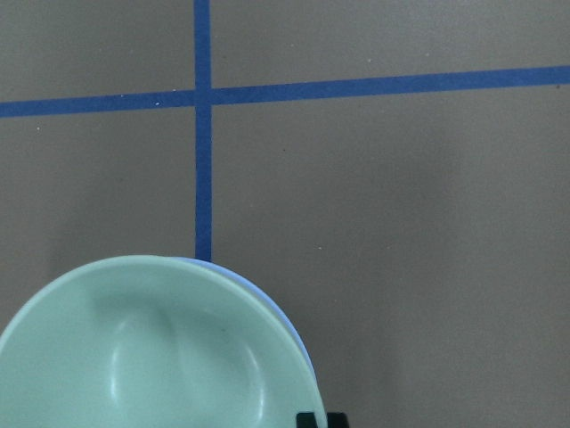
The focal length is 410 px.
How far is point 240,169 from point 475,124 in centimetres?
13.6

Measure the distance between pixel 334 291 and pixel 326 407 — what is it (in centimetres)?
6.6

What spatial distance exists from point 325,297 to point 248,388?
6.4 centimetres

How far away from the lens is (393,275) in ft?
0.758

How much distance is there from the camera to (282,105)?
243 mm

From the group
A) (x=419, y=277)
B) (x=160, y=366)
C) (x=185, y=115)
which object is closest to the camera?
(x=160, y=366)

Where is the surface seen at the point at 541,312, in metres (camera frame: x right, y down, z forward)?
(0.139, 0.054, 0.221)

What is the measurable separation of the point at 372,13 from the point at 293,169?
0.101 meters

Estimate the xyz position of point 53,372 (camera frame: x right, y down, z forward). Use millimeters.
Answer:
(-106, 73, 187)

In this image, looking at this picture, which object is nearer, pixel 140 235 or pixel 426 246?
pixel 426 246

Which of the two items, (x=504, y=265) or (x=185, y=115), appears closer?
(x=504, y=265)

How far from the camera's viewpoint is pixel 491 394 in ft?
0.729

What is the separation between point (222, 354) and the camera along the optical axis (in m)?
0.207

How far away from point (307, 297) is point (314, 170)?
0.240ft

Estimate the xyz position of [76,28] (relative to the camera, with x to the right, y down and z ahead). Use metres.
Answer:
(-0.133, -0.117, 0.261)

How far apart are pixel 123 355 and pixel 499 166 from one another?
0.223m

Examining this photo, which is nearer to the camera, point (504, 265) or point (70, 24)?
point (504, 265)

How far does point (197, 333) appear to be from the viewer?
20.6 centimetres

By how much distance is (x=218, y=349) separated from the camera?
20.7cm

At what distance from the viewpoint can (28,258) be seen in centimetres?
25.8

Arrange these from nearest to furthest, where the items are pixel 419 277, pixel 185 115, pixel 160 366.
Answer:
pixel 160 366, pixel 419 277, pixel 185 115

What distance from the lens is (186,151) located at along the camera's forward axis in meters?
0.249

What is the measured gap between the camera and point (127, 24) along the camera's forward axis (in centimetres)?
25.7
